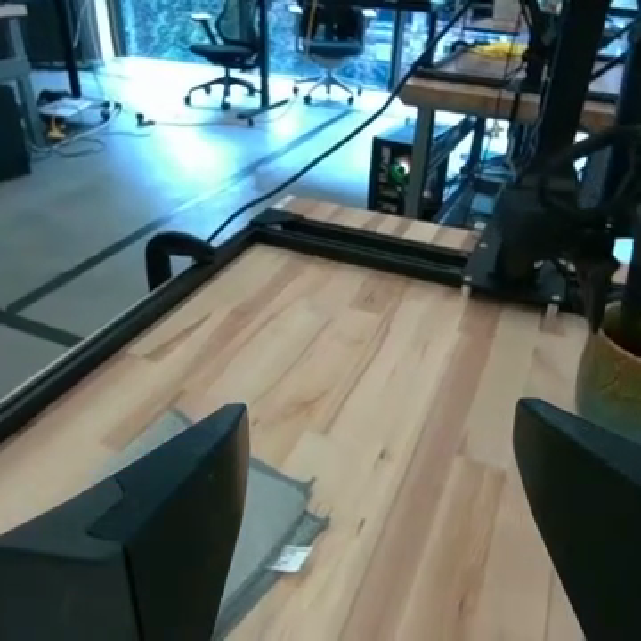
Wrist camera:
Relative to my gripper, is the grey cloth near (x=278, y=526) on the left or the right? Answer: left
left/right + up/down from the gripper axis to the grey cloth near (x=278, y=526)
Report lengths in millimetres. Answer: 46 to the left, 227 down
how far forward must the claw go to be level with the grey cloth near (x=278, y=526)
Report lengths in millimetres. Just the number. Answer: 252
